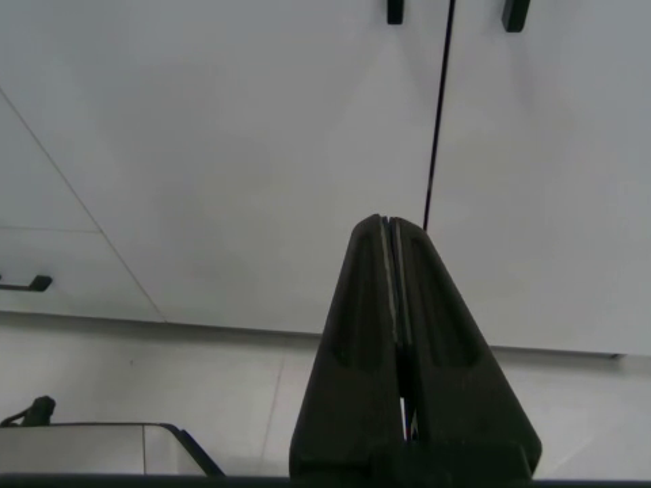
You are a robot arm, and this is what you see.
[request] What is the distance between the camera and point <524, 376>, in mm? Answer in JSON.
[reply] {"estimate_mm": 760}
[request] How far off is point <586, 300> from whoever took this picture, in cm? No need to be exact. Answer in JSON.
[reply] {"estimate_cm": 59}
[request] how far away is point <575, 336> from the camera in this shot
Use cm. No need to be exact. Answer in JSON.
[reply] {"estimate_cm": 69}
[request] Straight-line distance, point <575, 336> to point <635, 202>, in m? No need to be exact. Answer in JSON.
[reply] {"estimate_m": 0.31}
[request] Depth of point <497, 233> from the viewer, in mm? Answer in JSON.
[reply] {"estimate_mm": 508}
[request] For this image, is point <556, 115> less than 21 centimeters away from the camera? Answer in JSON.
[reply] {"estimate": false}
